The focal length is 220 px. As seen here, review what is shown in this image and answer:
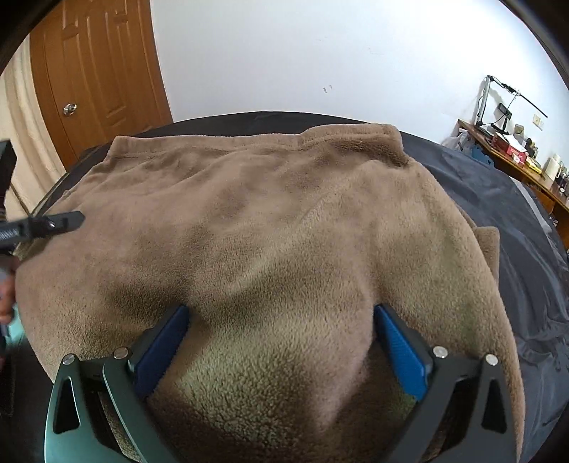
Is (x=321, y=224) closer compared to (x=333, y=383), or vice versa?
(x=333, y=383)

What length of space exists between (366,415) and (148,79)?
1.99m

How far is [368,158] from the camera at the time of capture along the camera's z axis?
173mm

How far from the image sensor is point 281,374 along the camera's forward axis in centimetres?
7.2

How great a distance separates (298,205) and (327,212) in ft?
0.07

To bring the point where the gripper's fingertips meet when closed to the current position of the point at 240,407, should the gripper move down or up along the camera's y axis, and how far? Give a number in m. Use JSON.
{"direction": "down", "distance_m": 0.025}

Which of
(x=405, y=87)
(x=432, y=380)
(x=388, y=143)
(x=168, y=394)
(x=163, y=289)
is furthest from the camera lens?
(x=405, y=87)

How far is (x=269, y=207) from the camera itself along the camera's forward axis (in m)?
0.14

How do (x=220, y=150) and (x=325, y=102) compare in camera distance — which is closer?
(x=220, y=150)

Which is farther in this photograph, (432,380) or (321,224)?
(321,224)

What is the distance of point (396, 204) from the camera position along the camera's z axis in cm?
13.3

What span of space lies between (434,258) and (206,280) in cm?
12.8

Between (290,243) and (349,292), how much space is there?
0.125 feet

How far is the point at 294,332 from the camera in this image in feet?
0.27

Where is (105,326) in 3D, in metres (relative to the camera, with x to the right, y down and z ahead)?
(-0.095, 0.045, 0.085)

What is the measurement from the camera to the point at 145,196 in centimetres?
16.0

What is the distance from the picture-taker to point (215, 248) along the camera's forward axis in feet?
0.39

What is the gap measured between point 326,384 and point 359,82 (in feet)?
4.92

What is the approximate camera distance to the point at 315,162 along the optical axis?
0.17 meters

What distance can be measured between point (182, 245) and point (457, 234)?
169 millimetres

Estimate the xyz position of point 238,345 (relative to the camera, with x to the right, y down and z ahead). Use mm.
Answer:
(-17, 42, 83)

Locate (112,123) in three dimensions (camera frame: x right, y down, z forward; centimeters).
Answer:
(-109.1, -79.2, 95.0)

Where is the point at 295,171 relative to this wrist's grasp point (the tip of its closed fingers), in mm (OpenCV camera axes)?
(11, -94, 36)

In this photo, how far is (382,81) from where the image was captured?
3.149ft

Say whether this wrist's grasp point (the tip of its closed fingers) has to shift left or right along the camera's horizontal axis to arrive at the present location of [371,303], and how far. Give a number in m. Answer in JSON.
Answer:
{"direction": "right", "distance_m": 0.045}

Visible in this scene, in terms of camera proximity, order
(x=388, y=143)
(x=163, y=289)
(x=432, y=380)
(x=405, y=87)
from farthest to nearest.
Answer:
(x=405, y=87)
(x=388, y=143)
(x=163, y=289)
(x=432, y=380)

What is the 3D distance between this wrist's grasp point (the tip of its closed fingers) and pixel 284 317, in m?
0.04
